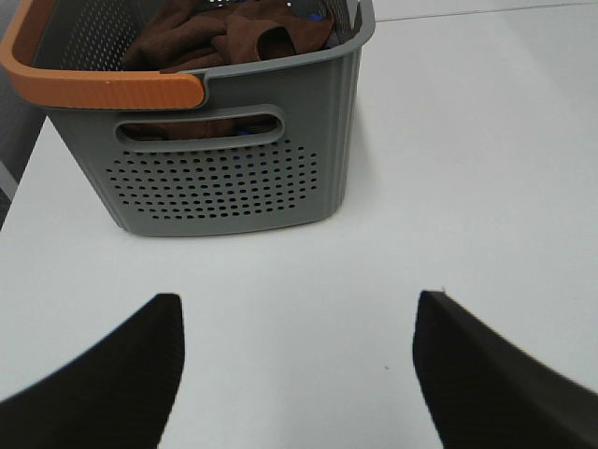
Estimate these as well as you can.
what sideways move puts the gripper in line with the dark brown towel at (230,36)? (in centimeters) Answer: 5.4 cm to the left or so.
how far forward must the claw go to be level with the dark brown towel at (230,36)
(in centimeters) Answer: The dark brown towel at (230,36) is 33.0 cm ahead.
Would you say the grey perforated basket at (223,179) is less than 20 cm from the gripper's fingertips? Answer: No
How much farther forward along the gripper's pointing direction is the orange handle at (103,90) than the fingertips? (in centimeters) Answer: I'd say 20.6 cm.
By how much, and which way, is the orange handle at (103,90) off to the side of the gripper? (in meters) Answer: Should be 0.122 m to the left.
